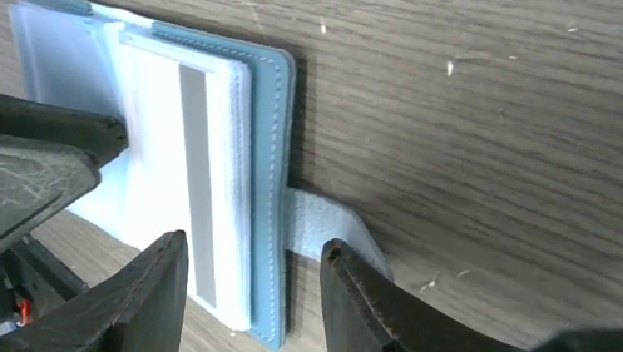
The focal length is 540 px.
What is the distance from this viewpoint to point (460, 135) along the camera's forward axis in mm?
123

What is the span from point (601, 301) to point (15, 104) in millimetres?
203

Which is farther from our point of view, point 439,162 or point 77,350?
point 439,162

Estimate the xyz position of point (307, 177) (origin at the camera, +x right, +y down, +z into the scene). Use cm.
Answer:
(-0.1, 0.0, 15.7)

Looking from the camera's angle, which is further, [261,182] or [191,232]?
[191,232]

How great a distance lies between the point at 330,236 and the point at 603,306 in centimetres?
6.9

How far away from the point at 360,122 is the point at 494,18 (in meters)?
0.04

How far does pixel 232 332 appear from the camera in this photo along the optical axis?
0.21m

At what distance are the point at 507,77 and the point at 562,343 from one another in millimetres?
84

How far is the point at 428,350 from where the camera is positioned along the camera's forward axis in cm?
7.4

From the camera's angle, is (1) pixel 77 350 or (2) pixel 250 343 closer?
(1) pixel 77 350

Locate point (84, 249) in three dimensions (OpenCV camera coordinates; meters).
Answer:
(-0.123, 0.040, 0.284)

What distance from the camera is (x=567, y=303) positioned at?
0.395ft

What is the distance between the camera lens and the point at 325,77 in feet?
0.46

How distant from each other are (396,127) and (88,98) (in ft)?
0.42

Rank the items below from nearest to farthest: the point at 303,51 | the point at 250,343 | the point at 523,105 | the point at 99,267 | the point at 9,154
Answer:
the point at 523,105 < the point at 303,51 < the point at 9,154 < the point at 250,343 < the point at 99,267

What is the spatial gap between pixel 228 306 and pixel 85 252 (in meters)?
0.14

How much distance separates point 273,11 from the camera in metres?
0.14

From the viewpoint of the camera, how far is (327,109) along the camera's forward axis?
0.14 m

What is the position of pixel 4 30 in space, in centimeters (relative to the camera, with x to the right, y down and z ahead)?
(-15.3, -7.2, 25.6)

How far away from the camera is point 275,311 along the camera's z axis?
0.18m

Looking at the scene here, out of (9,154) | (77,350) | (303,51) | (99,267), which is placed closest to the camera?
(77,350)

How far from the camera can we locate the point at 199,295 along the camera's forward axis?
190 millimetres
